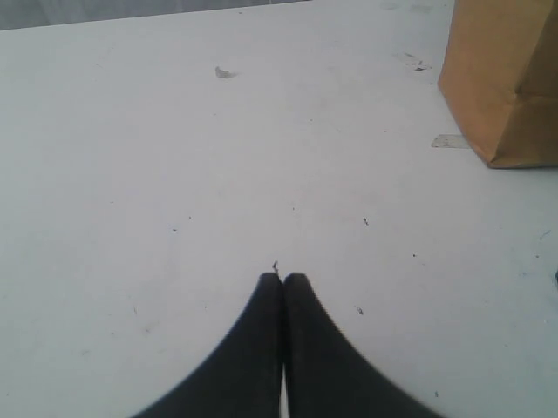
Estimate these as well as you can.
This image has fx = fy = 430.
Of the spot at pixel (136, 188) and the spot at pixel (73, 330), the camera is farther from the spot at pixel (136, 188).
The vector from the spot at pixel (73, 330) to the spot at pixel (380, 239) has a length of 20.6 cm.
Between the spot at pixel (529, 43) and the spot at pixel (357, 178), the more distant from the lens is the spot at pixel (357, 178).
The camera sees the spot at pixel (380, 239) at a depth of 30.5 cm.
